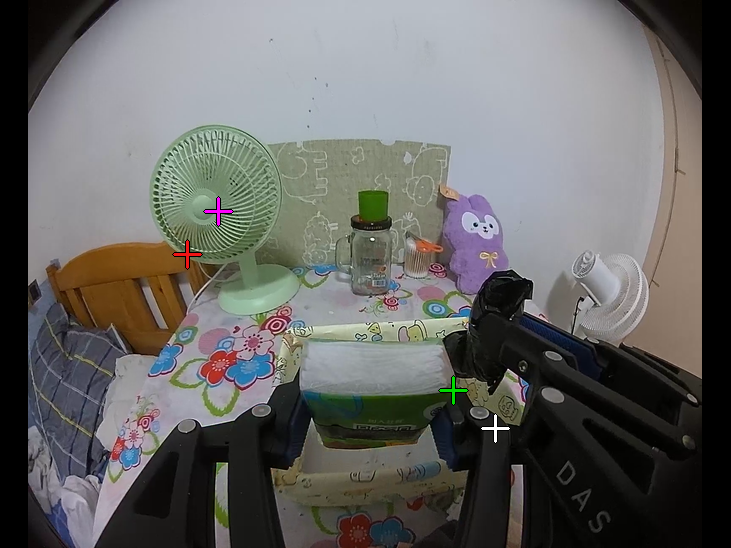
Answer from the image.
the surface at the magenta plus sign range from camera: 29 cm
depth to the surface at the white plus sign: 6 cm
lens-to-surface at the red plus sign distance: 33 cm
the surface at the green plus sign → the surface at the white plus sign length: 2 cm
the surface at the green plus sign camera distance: 8 cm
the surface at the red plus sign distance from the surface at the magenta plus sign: 11 cm
